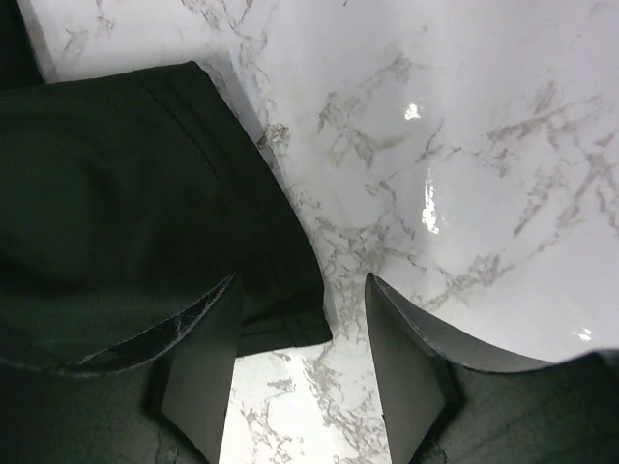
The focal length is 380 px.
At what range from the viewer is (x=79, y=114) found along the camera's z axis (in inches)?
5.00

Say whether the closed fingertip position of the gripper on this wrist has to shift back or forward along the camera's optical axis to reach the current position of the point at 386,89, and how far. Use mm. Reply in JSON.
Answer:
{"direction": "back", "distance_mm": 21}

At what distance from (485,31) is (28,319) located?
0.201 meters

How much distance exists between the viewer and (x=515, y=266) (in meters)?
0.146

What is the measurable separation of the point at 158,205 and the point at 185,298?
0.039 meters

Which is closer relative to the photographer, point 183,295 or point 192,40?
point 192,40

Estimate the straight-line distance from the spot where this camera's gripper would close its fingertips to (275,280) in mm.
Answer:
13

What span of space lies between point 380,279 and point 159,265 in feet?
0.283

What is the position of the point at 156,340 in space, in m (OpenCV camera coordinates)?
(-0.035, 0.025, 0.086)

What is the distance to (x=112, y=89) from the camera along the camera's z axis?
124 mm

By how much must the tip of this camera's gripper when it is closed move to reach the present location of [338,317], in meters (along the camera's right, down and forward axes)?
(0.015, 0.016, 0.016)

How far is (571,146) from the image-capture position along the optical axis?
5.02 inches

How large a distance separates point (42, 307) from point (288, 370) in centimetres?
10.9

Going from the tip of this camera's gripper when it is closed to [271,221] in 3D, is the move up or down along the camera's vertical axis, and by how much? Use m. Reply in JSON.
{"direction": "up", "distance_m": 0.025}

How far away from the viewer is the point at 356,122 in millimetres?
134

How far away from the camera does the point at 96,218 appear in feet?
0.470

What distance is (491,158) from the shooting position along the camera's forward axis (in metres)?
0.132

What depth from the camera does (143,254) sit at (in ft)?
0.484

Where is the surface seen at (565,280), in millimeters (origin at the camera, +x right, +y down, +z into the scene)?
(100, 19, 146)

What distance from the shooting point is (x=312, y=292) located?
15.8cm

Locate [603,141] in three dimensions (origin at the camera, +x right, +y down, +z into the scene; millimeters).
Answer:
(99, -31, 126)

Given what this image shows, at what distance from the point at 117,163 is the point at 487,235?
0.140 m

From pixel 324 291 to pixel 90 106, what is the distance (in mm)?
109

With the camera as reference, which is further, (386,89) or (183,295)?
(183,295)
